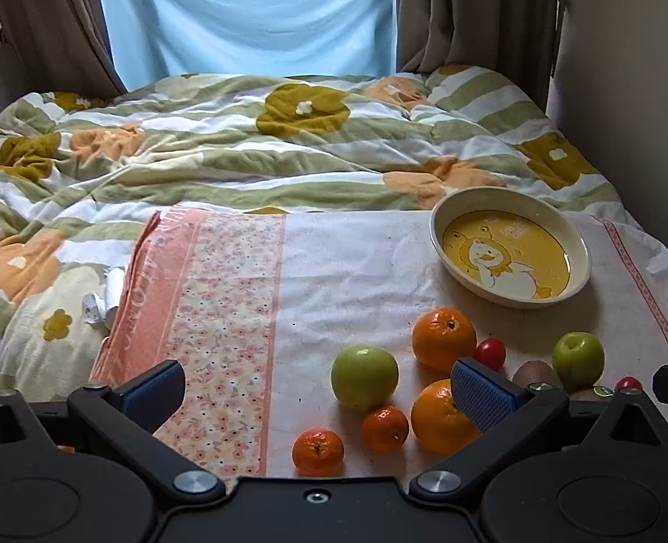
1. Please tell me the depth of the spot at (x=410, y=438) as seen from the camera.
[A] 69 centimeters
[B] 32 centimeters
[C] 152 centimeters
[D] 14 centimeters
[B]
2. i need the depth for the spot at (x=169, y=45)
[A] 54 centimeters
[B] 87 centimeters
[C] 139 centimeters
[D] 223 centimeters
[C]
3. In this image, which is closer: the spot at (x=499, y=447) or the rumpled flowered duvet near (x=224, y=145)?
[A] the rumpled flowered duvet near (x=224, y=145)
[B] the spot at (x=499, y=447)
[B]
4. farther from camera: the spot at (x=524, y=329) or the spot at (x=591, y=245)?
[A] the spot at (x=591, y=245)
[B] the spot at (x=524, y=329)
[A]
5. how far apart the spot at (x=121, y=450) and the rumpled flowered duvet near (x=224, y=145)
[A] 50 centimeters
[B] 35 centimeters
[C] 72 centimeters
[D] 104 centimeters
[D]
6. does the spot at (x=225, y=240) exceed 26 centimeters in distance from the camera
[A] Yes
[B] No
[A]
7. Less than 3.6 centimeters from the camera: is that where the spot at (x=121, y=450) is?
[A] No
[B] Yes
[A]
